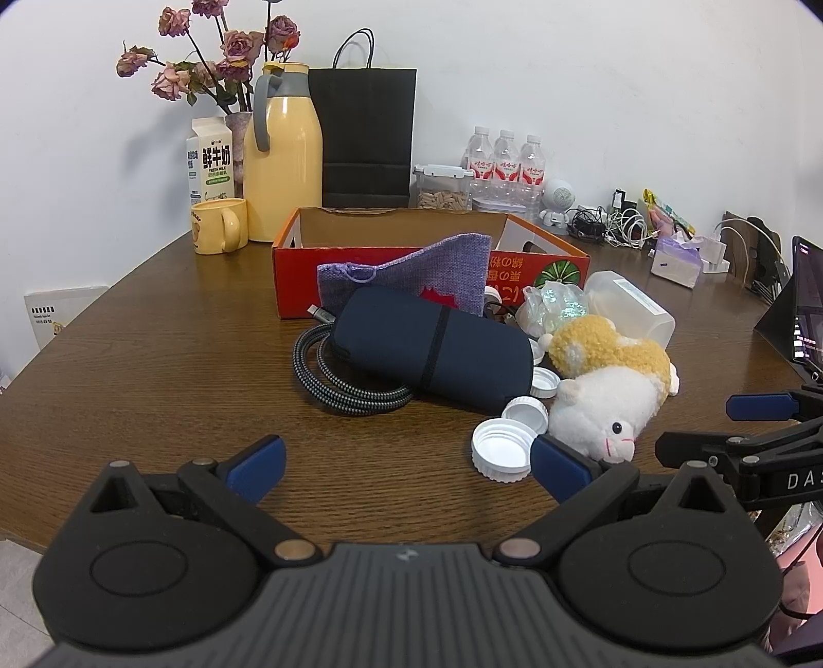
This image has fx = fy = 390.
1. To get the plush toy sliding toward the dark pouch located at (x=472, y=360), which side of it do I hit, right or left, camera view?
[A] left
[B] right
B
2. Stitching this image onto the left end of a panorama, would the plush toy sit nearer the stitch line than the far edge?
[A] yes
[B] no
A
